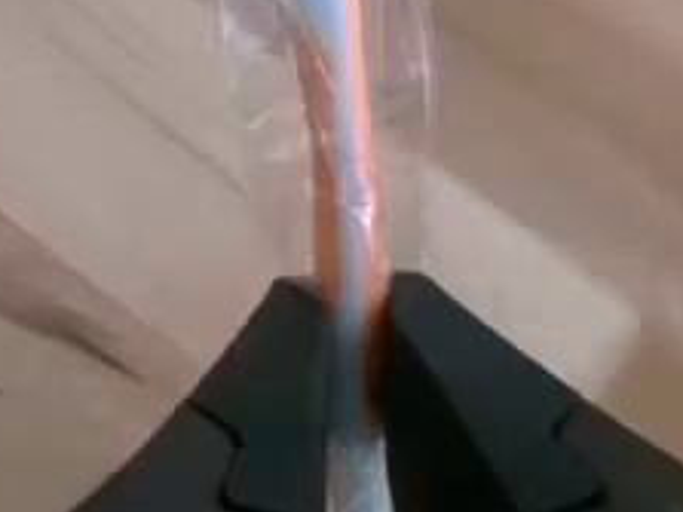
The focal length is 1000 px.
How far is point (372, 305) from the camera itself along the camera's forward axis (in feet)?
0.330

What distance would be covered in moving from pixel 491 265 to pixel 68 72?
0.069 metres

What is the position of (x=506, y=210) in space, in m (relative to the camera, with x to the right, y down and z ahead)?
(0.024, -0.007, 0.147)

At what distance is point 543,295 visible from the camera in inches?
5.78

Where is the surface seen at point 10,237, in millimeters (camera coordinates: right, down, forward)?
(-49, -3, 142)

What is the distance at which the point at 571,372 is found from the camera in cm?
14.6

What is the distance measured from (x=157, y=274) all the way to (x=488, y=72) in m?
0.058

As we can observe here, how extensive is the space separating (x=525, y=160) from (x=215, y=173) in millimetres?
46

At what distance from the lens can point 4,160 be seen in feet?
0.469

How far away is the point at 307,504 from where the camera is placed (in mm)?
62

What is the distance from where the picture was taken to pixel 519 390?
0.258ft

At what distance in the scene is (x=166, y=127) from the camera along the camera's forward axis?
0.145 metres

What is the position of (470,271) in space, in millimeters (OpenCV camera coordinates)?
(18, 2, 146)

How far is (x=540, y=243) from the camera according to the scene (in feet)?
0.484

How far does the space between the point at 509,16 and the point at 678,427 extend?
0.210 feet

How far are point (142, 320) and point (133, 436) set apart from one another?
16mm

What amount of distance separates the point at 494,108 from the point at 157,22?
5.2cm

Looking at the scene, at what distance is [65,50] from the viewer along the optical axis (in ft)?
0.475
